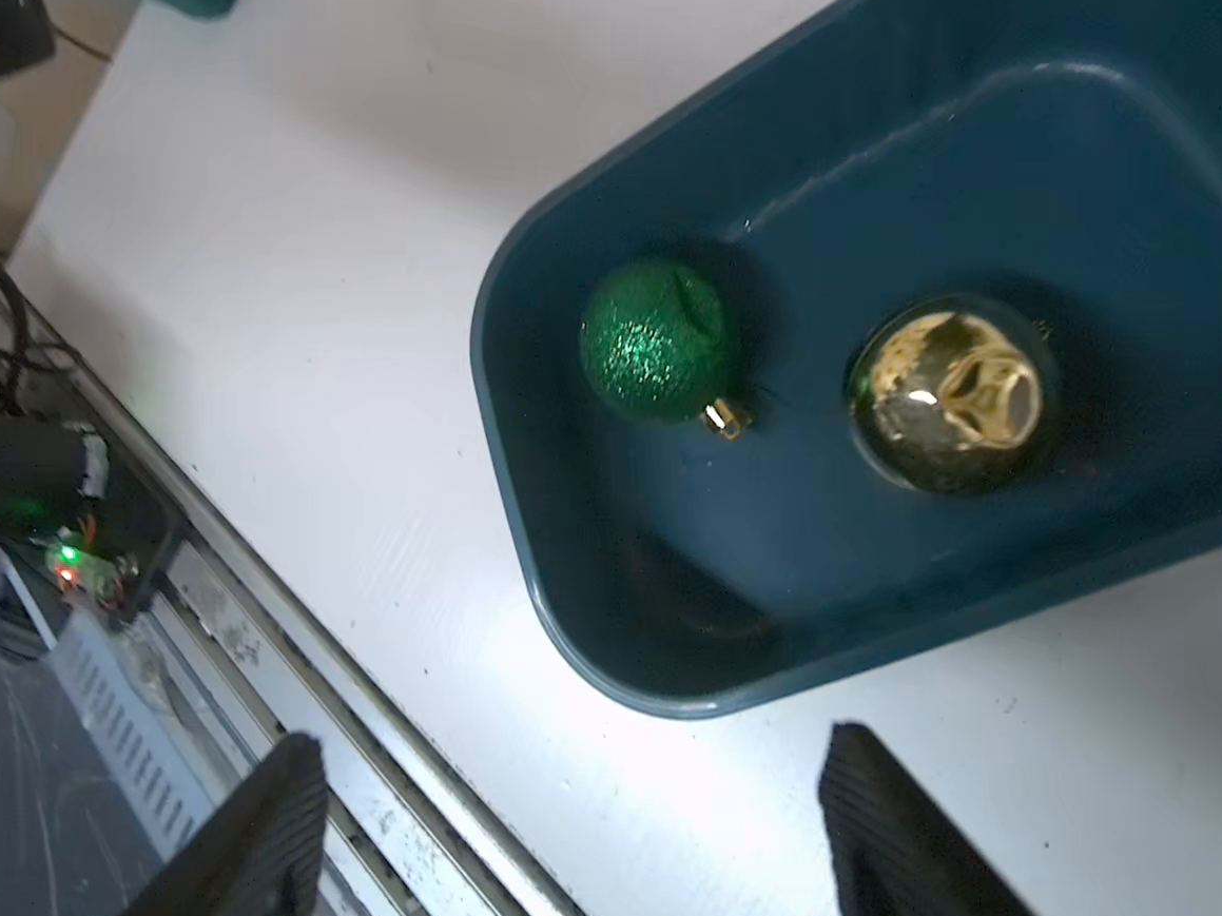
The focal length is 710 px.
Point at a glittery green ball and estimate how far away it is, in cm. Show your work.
Location: (659, 333)
Opposite edges: (581, 340), (733, 340)
Size in the image = 733 - 581 = 152 px
Physical size ≈ 5.3 cm
Distance from the camera = focal length · physical size / size in the image = 710 · 5.3 / 152 = 24.8 cm
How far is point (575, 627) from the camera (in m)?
0.223
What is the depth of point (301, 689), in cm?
32.9
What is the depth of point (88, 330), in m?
0.482
